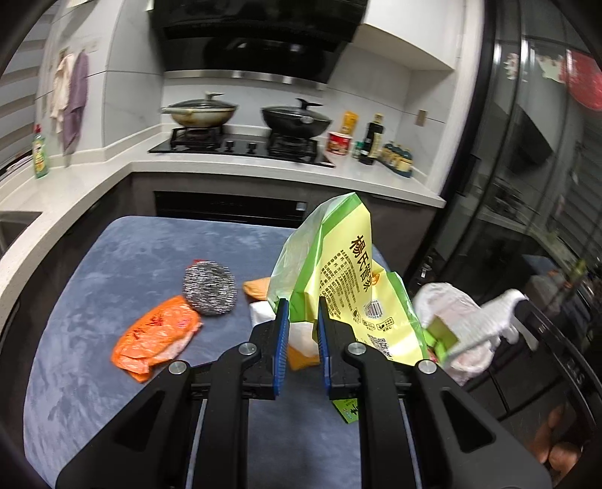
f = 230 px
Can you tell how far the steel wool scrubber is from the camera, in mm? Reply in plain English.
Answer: The scene depth at the steel wool scrubber is 309 millimeters.
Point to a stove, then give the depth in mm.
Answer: x=241, y=145, 896 millimeters
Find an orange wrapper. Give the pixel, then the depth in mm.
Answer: x=158, y=335, 235 millimeters
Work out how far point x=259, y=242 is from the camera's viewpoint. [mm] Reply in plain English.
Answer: The depth of point x=259, y=242 is 498 millimeters.
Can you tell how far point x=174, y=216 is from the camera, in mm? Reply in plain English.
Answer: The distance between the lens and point x=174, y=216 is 790 millimeters.
